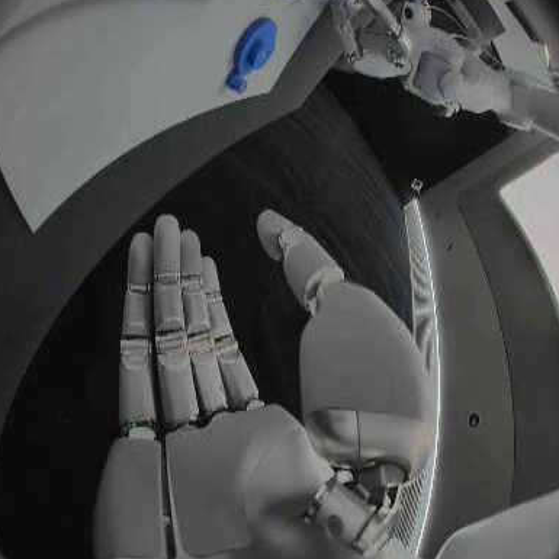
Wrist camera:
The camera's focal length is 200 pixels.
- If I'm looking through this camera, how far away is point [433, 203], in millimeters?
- 2203 mm
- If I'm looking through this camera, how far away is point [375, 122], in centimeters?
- 213.5 cm
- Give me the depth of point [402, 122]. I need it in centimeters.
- 197.2 cm
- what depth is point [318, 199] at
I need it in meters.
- 1.196 m
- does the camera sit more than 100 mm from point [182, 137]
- yes
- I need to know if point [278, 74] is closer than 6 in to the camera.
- no
